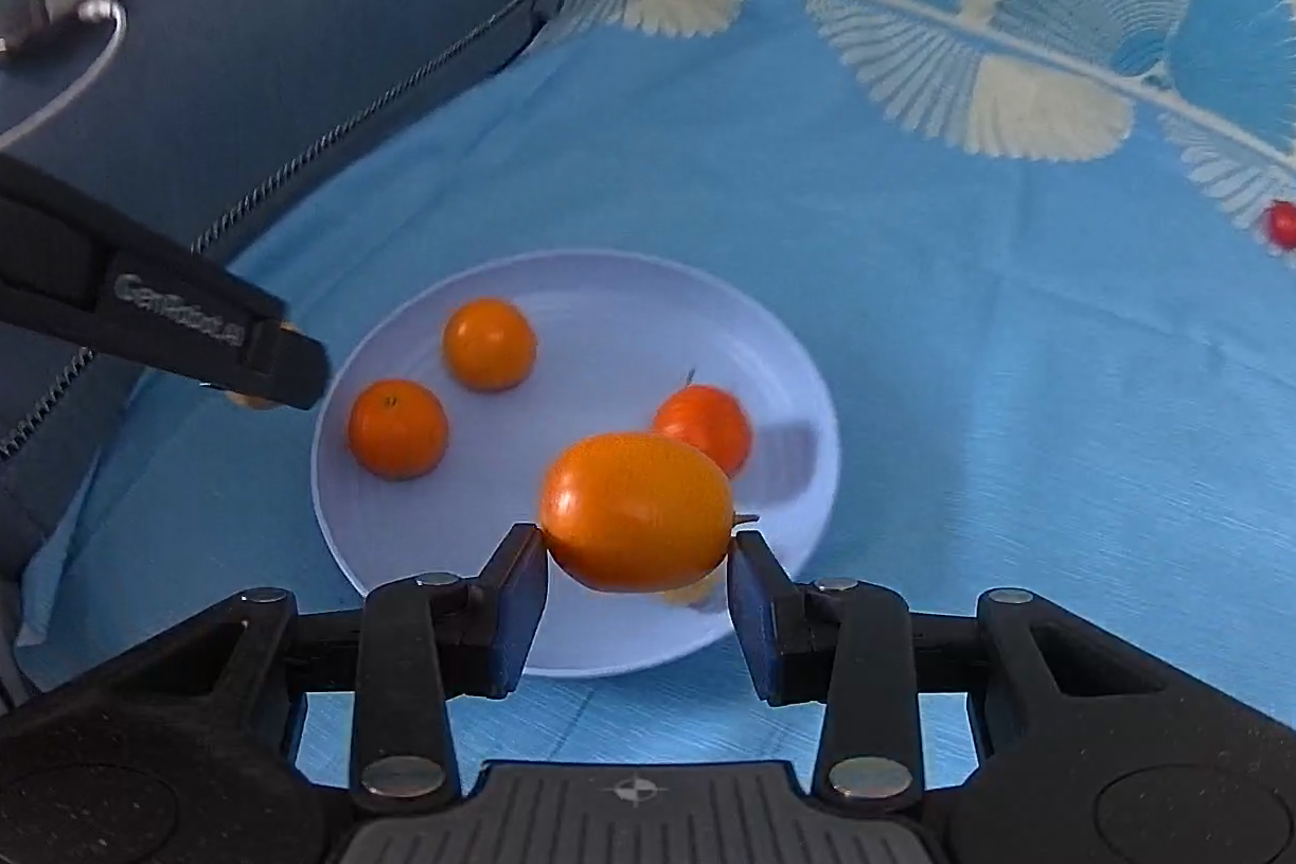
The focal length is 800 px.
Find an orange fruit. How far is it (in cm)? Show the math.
Position in the image: (396, 422)
Endpoints: (397, 378), (397, 479)
Span in pixels = 479 - 378 = 101 px
True span ≈ 3.7 cm
Depth = focal length · true span / span in pixels = 800 · 3.7 / 101 = 29.3 cm
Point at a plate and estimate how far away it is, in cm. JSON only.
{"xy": [626, 327], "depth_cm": 34.2}
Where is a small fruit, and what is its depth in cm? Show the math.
Position in the image: (703, 418)
Endpoints: (668, 398), (751, 448)
Span in pixels = √((751 - 668)² + (448 - 398)²) = 97 px
True span ≈ 3.5 cm
Depth = focal length · true span / span in pixels = 800 · 3.5 / 97 = 28.9 cm
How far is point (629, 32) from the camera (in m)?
0.528
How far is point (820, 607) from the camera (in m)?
0.096
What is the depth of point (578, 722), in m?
0.237
